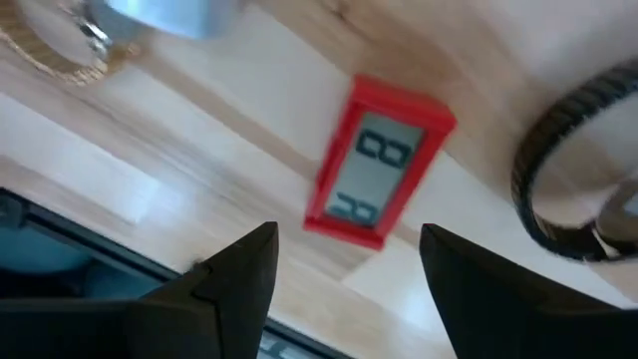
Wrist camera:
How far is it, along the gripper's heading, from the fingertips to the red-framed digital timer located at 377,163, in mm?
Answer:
13mm
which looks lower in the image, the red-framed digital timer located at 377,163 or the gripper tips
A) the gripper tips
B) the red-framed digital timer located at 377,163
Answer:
A
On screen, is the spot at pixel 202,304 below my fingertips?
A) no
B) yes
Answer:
B
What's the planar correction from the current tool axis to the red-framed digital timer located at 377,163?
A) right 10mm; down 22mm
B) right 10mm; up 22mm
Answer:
B
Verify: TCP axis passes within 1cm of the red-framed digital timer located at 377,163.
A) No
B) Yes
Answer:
A
